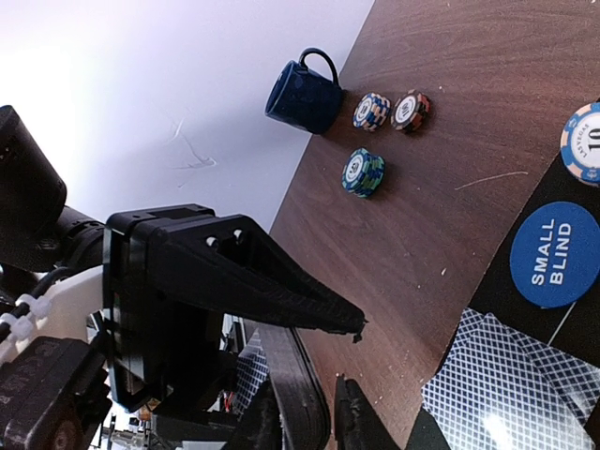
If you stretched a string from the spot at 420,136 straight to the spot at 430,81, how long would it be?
0.057 m
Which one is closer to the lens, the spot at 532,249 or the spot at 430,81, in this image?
the spot at 532,249
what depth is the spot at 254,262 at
0.144 m
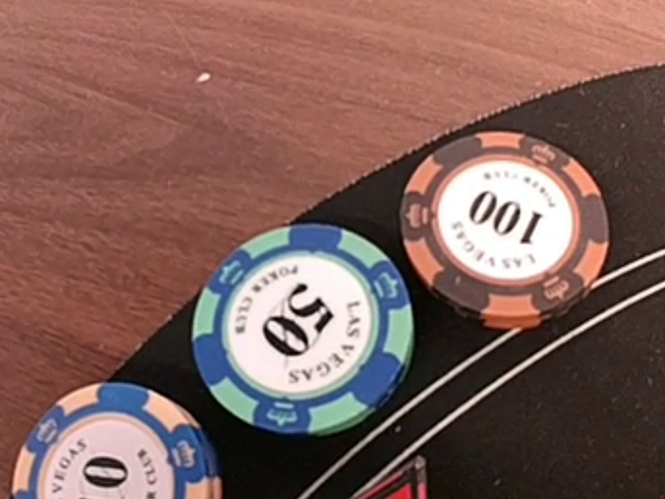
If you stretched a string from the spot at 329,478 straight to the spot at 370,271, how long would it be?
0.038 m
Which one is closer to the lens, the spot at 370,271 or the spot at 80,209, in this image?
the spot at 370,271
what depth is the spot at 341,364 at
0.112 m
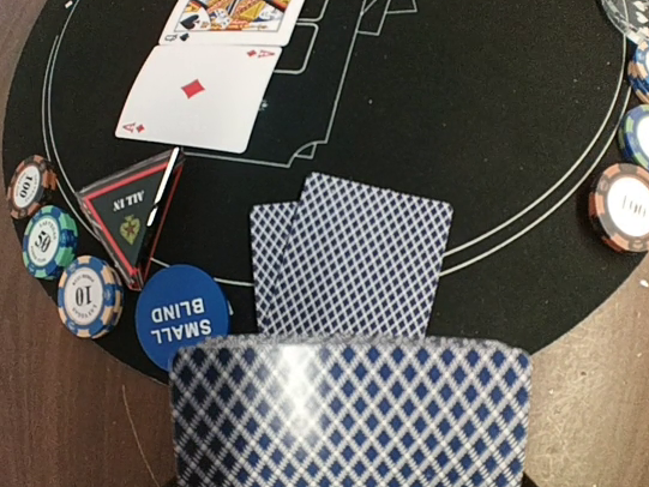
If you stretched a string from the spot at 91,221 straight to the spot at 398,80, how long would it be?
0.166 m
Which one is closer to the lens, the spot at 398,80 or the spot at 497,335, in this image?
the spot at 497,335
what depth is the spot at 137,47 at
0.214 m
